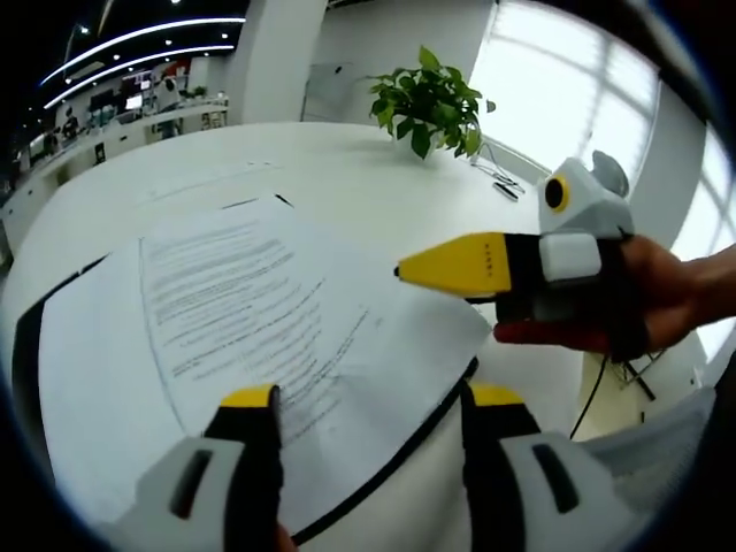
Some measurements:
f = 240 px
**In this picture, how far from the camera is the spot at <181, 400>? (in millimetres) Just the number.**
96

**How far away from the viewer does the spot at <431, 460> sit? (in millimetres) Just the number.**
115

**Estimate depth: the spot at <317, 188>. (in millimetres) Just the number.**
357

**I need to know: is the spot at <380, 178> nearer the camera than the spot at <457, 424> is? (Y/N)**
N

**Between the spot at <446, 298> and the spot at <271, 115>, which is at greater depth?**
spot at <271, 115>

